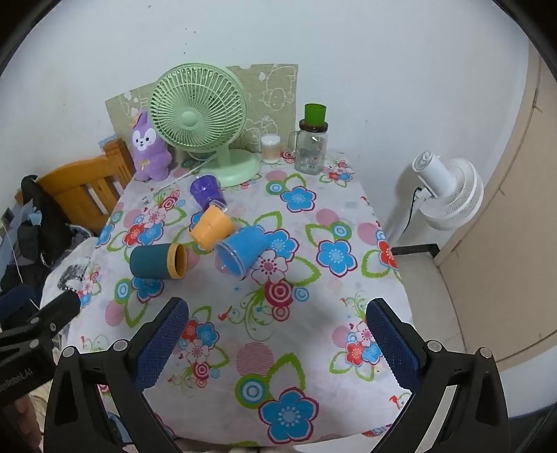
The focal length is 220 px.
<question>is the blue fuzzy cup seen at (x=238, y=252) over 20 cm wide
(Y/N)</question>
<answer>N</answer>
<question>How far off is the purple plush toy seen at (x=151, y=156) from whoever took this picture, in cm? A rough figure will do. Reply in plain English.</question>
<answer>Depth: 51 cm.</answer>
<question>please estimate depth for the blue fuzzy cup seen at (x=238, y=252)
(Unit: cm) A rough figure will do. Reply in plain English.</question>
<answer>That's 34 cm.</answer>
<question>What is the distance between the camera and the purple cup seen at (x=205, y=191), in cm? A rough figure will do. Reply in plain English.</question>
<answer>45 cm.</answer>
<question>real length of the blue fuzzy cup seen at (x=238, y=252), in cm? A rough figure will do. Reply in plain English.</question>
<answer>Maybe 10 cm.</answer>
